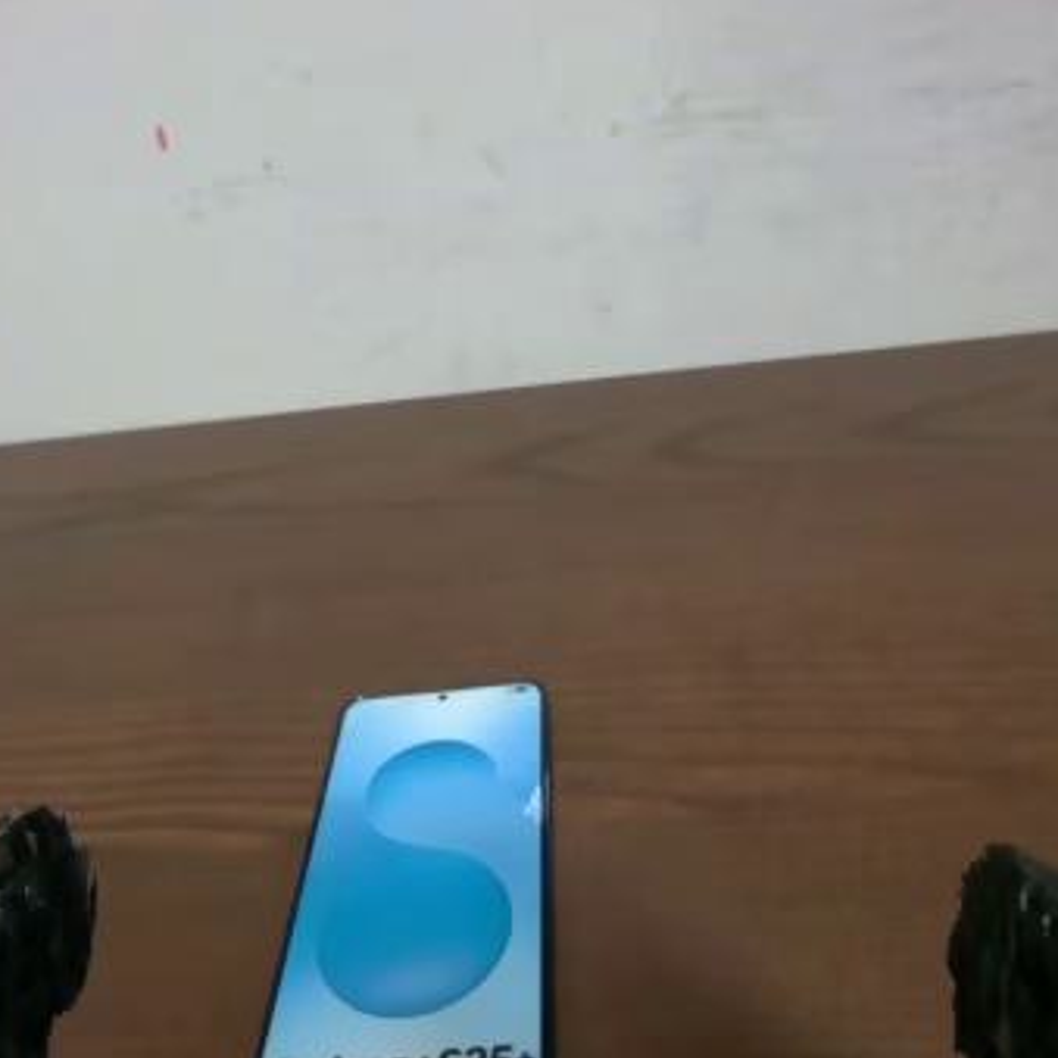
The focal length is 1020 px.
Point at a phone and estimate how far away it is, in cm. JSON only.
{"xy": [410, 1012], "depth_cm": 25.9}
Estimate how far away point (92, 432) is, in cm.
63.6
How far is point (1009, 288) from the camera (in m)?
0.59
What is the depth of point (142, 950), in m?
0.29
